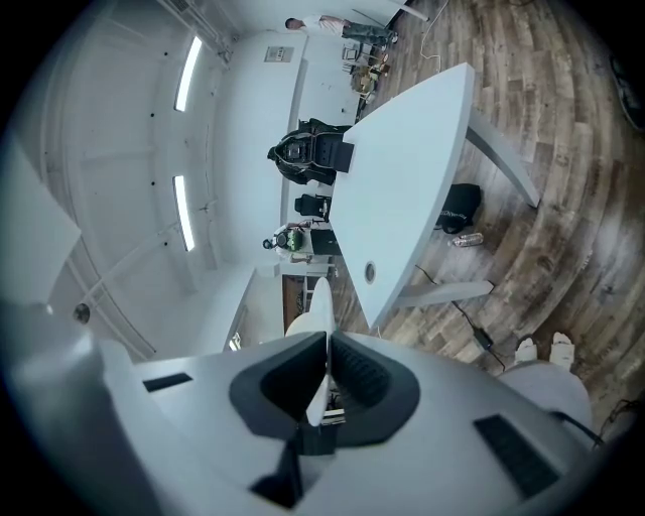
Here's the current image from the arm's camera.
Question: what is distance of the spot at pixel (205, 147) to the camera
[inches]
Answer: 83.6 inches

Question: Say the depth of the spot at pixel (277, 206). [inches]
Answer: 124.3 inches

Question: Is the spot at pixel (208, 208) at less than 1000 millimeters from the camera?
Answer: no

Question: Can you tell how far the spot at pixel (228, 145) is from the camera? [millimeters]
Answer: 2354 millimeters

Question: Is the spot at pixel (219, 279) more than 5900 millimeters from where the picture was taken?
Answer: no

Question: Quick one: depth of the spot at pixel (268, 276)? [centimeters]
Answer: 381.1 centimeters

